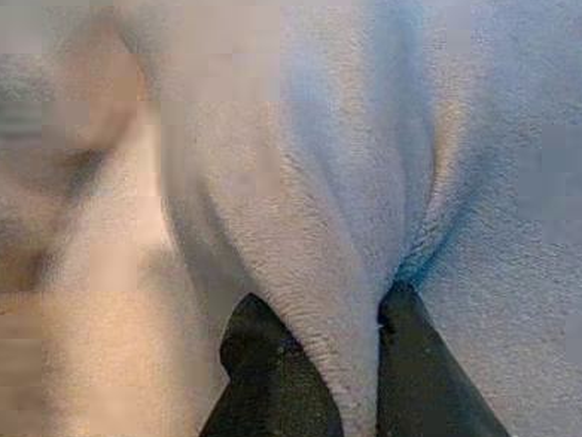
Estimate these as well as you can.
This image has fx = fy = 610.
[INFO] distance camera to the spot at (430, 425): 6.3 centimetres.
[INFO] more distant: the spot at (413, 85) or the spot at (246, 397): The spot at (413, 85).
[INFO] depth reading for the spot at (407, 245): 9.5 centimetres.
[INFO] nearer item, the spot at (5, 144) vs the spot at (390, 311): The spot at (390, 311).
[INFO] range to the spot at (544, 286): 10.2 centimetres.
